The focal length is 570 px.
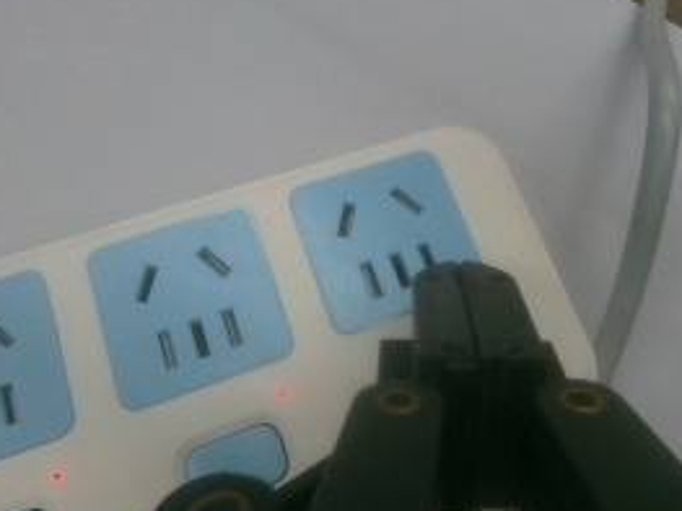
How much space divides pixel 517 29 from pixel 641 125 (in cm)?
4.9

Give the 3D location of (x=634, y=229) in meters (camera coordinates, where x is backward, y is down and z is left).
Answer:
(-0.124, -0.006, -0.068)

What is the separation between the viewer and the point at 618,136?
0.161 m

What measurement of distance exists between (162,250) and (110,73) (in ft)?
0.252

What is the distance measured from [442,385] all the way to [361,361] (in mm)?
36

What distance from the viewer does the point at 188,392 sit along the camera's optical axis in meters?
0.110

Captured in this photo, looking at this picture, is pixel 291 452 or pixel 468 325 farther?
pixel 291 452

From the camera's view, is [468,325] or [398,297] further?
[398,297]

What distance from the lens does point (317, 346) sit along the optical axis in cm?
11.2

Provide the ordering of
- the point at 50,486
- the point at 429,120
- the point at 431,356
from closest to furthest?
the point at 431,356
the point at 50,486
the point at 429,120

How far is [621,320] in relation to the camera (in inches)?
4.96

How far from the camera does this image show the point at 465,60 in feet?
0.557

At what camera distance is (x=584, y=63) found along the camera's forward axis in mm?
169

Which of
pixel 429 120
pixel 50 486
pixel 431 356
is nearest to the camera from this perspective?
pixel 431 356

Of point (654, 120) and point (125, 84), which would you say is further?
point (125, 84)

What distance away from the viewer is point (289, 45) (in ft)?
0.565

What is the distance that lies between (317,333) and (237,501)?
5.5cm

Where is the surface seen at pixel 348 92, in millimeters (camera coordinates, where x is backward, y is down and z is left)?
(-167, -47, -3)

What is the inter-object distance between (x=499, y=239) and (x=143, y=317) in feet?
0.243

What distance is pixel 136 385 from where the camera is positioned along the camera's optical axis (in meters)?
0.111

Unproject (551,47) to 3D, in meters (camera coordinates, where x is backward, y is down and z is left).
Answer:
(-0.171, -0.065, -0.066)

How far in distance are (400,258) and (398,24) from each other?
0.091 meters

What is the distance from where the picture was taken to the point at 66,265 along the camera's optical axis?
0.119 meters
